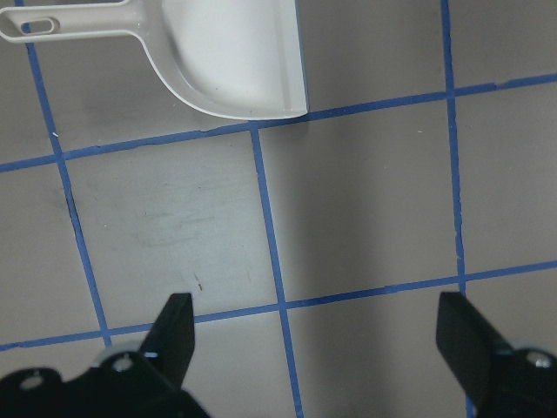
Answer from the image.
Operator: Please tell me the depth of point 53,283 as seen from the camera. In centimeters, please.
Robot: about 51.4 cm
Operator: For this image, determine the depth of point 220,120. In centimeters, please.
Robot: about 49.7 cm
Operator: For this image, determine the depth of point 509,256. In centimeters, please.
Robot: about 51.9 cm
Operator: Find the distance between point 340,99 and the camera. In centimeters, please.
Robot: about 49.6 cm
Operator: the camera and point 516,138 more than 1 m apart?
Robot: no
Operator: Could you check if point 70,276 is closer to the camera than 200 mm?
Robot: no
